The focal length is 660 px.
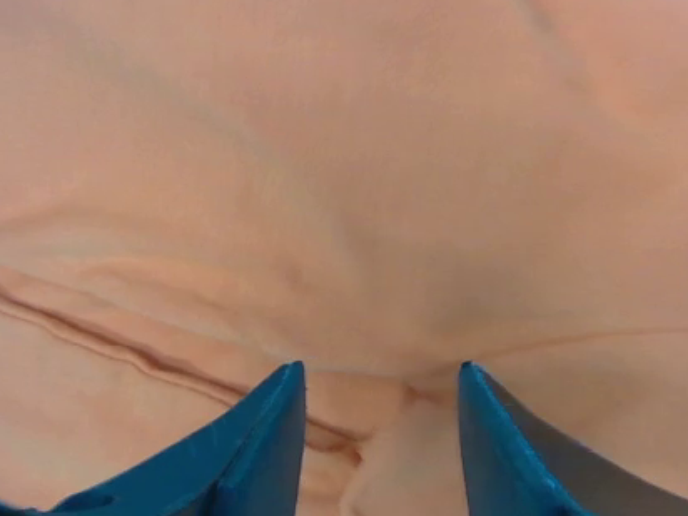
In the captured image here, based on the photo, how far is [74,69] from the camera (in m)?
0.21

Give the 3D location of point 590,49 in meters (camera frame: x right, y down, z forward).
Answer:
(0.066, -0.056, 0.175)

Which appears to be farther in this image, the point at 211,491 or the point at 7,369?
the point at 7,369

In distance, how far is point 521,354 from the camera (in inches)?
7.58

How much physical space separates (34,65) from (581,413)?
7.92 inches

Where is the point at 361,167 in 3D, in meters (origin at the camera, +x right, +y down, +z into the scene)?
(0.005, -0.026, 0.195)

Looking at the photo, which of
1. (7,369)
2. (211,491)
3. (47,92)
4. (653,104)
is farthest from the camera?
(7,369)

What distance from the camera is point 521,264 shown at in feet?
0.62

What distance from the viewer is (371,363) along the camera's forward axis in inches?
8.06

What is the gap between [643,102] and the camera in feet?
0.57

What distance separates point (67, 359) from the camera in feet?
0.76

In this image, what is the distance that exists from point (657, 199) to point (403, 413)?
0.321 feet

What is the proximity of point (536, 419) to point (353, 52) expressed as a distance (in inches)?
4.88

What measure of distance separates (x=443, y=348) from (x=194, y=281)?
0.270 feet

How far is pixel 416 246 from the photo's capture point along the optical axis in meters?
0.20

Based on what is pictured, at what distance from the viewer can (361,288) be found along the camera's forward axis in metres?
0.20

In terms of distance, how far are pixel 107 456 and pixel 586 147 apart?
0.624 feet

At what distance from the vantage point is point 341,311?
204mm

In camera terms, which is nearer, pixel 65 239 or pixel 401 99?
pixel 401 99

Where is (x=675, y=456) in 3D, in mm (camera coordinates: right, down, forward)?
(99, 59, 186)

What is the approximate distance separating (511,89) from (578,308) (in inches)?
2.55

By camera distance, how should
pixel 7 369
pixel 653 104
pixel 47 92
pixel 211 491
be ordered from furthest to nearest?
pixel 7 369 > pixel 47 92 > pixel 653 104 > pixel 211 491

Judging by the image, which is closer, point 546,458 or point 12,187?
point 546,458
